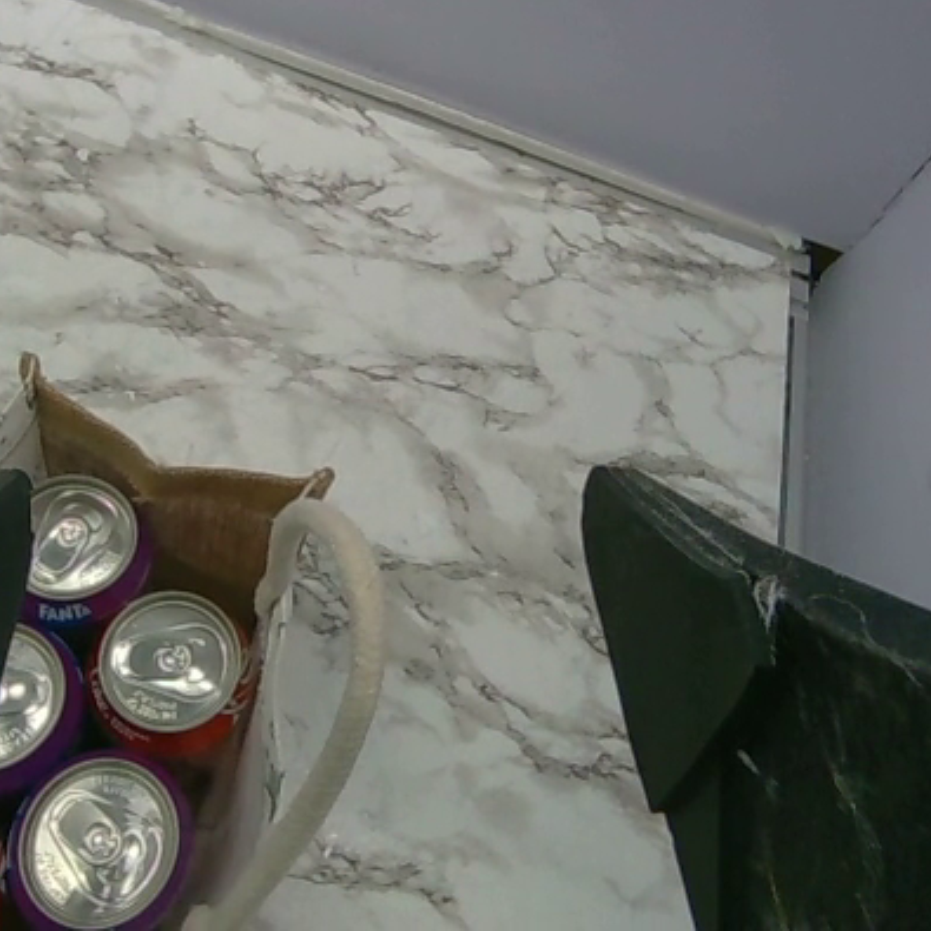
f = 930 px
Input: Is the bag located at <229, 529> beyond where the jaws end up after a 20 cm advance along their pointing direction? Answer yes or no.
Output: no
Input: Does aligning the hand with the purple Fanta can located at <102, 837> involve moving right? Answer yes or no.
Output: no
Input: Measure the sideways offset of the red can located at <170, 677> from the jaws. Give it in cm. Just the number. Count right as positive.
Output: -6.1
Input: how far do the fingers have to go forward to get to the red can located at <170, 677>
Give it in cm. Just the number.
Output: 5.4
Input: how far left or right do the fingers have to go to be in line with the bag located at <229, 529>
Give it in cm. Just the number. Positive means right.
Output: -4.2
